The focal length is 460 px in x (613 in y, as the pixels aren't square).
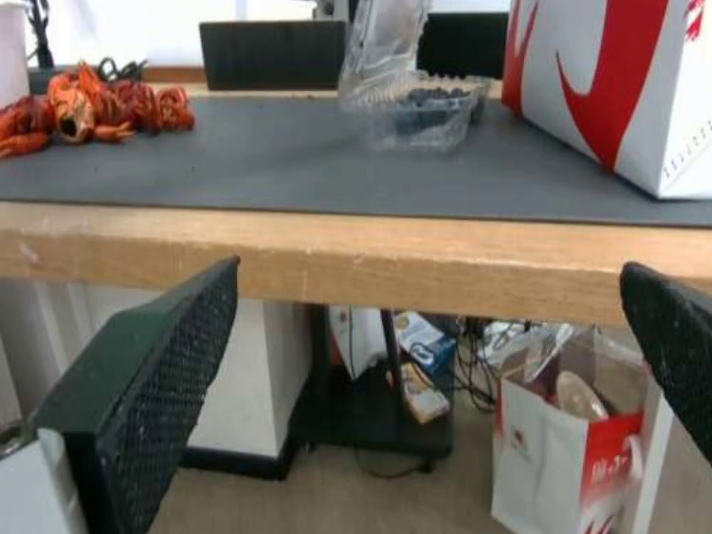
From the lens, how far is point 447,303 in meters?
0.216

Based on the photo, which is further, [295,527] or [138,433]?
[295,527]

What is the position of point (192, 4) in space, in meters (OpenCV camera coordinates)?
(-0.298, -0.362, 0.854)

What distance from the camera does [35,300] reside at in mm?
1125

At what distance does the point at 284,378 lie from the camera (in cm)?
121.6

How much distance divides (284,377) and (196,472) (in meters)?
0.300

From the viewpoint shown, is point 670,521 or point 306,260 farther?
point 670,521

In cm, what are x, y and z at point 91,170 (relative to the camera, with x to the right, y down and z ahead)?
(-19.6, -5.4, 35.4)

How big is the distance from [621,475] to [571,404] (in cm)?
14.7

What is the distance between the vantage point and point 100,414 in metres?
0.071

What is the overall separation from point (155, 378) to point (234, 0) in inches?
34.71

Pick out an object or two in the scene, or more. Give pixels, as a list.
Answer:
- takeout container (428, 109)

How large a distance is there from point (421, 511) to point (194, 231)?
99.8 cm

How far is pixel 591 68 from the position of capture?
30.6 cm

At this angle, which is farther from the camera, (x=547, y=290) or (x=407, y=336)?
(x=407, y=336)

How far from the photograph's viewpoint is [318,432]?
123.5 centimetres

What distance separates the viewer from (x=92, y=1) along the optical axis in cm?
93.5

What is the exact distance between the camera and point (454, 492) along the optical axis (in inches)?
44.82
